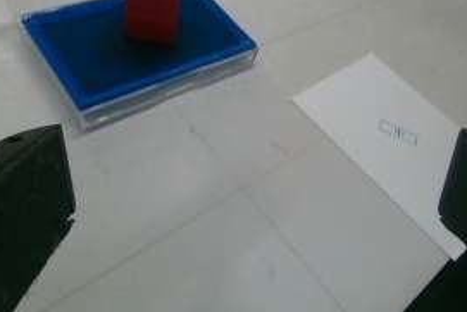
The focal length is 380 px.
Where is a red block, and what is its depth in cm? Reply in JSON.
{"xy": [152, 4], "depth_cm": 22.6}
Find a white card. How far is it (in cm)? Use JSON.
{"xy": [383, 149], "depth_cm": 26.4}
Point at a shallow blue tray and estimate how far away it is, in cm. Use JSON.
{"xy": [90, 59], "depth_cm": 23.0}
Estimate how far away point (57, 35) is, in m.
0.235
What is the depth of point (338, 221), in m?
0.225
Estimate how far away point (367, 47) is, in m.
0.323
